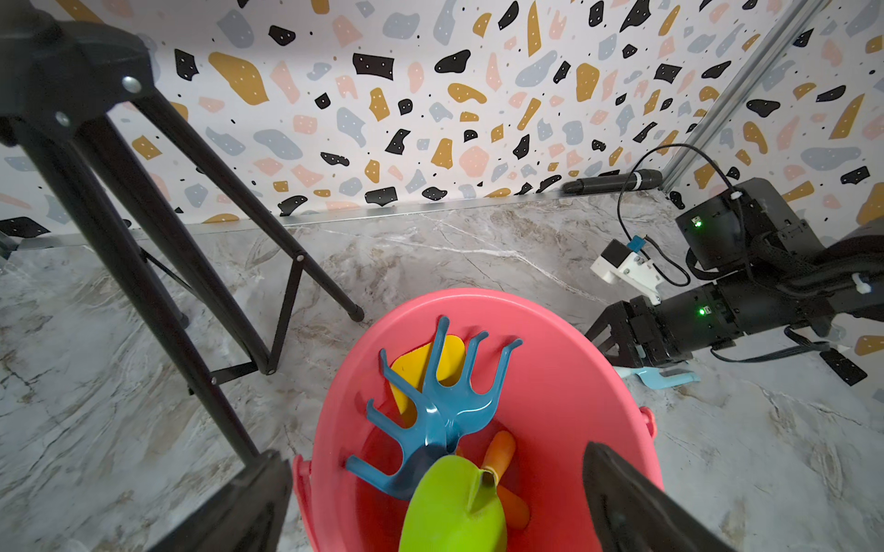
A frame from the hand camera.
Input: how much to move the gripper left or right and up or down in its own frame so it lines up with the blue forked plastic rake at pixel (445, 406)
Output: 7 millimetres to the right and 113 millimetres down
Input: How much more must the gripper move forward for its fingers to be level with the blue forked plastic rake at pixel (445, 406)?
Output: approx. 128 millimetres
